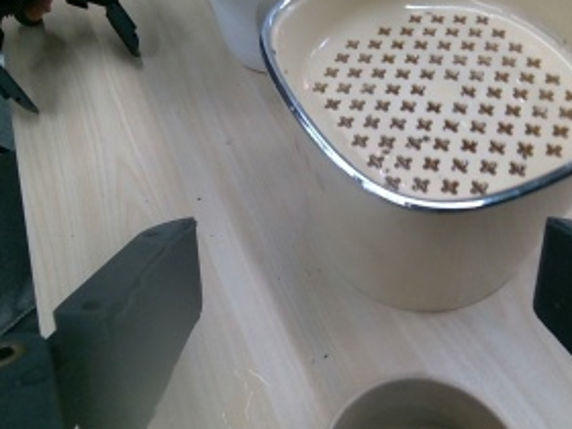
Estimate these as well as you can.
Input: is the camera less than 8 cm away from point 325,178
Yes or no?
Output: No.
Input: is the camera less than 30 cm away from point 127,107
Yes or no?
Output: No.
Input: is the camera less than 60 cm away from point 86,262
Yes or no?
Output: Yes.
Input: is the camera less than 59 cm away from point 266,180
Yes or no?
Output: Yes.
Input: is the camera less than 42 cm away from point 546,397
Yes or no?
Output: Yes.
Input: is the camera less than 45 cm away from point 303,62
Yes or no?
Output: Yes.
